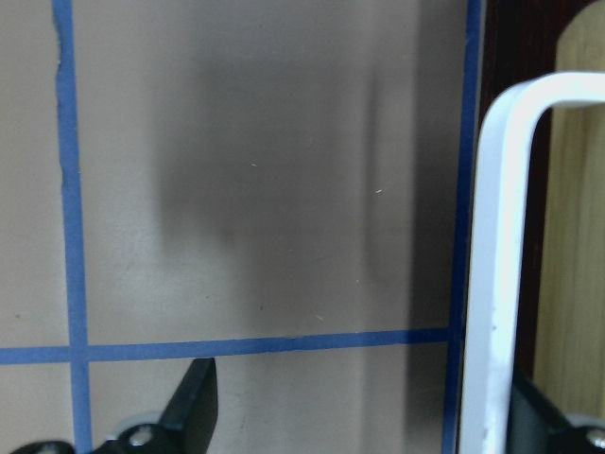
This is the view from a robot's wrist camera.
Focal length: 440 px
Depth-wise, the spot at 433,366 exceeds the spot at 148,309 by 4.2 cm.
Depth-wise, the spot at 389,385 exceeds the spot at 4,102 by 6.8 cm.
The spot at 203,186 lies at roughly 26.1 cm from the camera.
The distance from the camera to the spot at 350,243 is 28.3 cm.
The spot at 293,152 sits 26.8 cm from the camera.
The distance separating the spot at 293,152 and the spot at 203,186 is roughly 5.7 cm.
